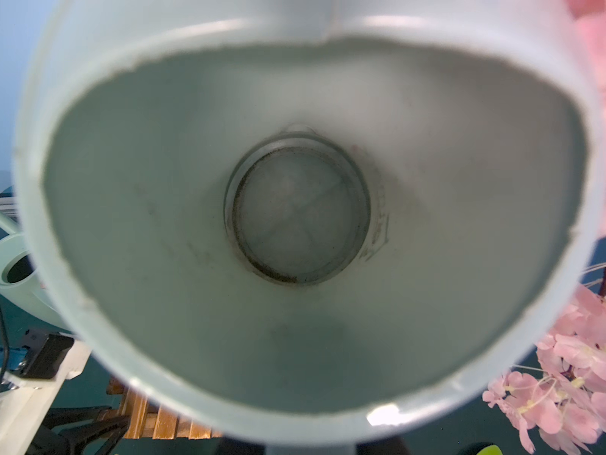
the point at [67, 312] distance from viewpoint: 50mm
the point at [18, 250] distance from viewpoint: 385mm
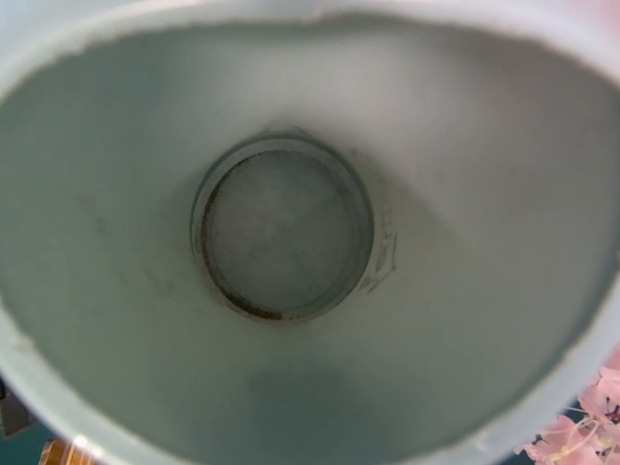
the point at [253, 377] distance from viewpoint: 91mm
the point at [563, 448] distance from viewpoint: 245mm
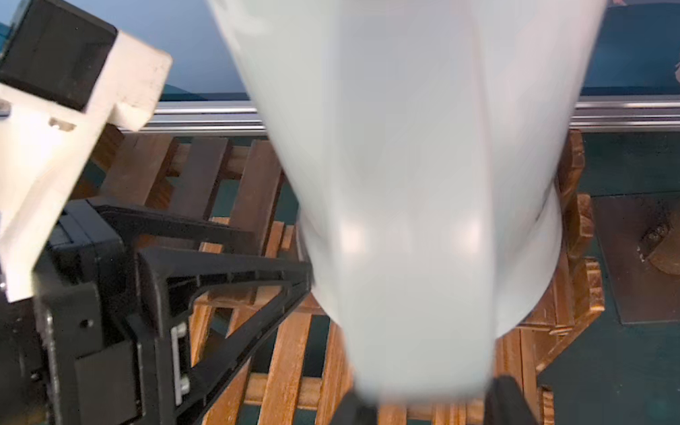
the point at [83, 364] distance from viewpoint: 159mm
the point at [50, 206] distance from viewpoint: 170mm
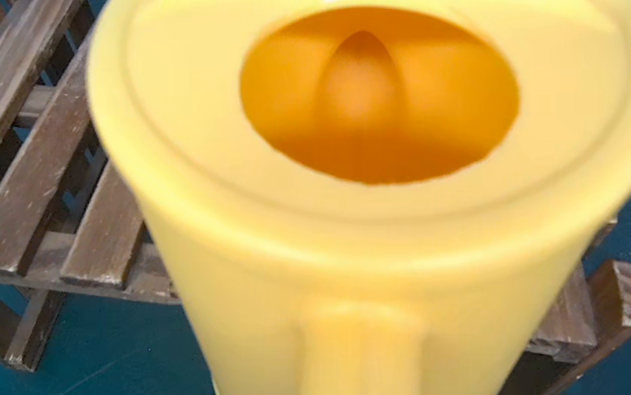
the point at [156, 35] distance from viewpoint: 80mm
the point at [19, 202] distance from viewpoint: 212mm
